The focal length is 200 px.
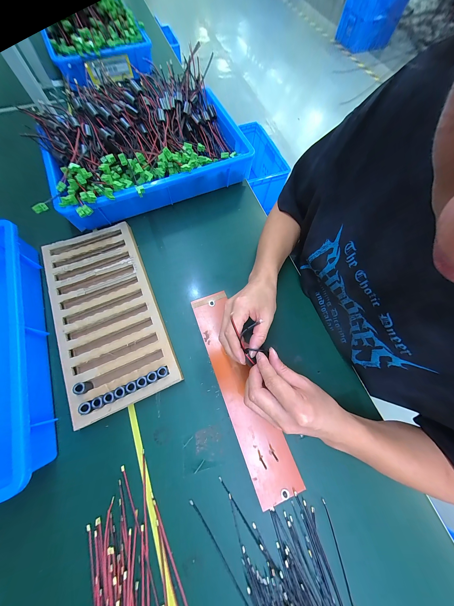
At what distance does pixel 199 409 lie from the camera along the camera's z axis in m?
0.34

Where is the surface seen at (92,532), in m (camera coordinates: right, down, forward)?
(-0.189, 0.322, 0.275)

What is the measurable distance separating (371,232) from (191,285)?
0.31 metres

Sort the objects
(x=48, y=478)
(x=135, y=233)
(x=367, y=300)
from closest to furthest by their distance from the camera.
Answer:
1. (x=367, y=300)
2. (x=48, y=478)
3. (x=135, y=233)

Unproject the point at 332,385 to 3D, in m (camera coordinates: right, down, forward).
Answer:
(0.189, 0.149, 0.351)

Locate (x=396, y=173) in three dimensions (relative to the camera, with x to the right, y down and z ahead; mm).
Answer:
(177, -135, 204)

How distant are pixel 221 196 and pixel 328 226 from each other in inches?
11.49

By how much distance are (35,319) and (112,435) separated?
0.796 ft

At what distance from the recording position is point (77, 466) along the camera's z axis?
30.1 centimetres

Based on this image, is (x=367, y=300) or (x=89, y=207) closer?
(x=367, y=300)

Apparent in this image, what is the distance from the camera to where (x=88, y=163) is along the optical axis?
15.33 inches

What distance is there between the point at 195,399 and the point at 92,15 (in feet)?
2.93

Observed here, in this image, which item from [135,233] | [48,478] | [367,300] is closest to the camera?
[367,300]

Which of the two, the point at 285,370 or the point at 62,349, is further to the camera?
the point at 62,349

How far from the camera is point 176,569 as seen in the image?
0.27 meters

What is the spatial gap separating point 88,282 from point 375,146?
0.50 m

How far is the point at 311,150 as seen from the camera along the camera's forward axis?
0.34 m

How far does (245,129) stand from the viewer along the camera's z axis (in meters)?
0.95

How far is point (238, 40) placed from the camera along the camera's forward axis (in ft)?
5.24

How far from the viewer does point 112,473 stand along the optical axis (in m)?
0.30

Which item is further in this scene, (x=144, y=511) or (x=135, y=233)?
(x=135, y=233)

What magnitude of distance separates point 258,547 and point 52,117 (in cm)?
85.9

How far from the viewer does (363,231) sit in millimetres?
246
